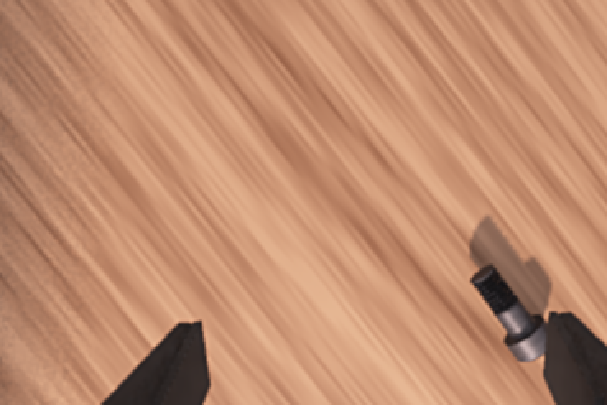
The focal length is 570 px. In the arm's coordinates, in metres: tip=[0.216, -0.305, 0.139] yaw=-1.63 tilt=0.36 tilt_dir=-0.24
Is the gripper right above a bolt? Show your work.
Bolt: pixel (512, 315)
Spot straight below the gripper: (359, 282)
Offset right in the image ~ 0.049 m
Offset up in the image ~ -0.010 m
Image right, in the arm's axes = (cos(yaw), sin(yaw)) = (cos(-1.63), sin(-1.63)) = (-0.059, -0.998)
Image up, in the arm's axes = (-sin(yaw), cos(yaw)) = (0.998, -0.059)
Move = offset right * image right + offset up * image up = 0.049 * (-0.059, -0.998) + (-0.010) * (0.998, -0.059) = (-0.013, -0.048) m
Goal = tip + move = (0.216, -0.305) + (-0.013, -0.048) = (0.203, -0.353) m
Length of the move = sqrt((-0.013)**2 + (-0.048)**2) = 0.050 m
Lined up (within 0.02 m)? 0.050 >= 0.02, so no
